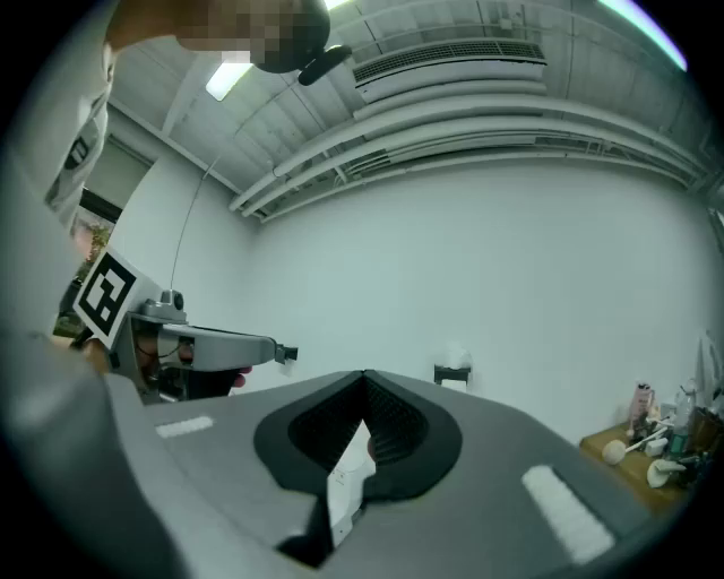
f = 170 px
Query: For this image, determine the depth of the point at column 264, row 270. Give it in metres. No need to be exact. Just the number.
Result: 1.73
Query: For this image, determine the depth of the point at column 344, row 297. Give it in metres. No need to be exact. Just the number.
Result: 1.16
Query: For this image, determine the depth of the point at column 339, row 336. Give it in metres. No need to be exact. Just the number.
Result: 1.08
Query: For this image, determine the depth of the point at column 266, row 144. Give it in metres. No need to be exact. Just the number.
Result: 1.29
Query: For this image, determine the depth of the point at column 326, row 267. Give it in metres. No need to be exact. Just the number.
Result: 1.32
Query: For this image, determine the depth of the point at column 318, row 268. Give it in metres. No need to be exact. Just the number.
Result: 1.35
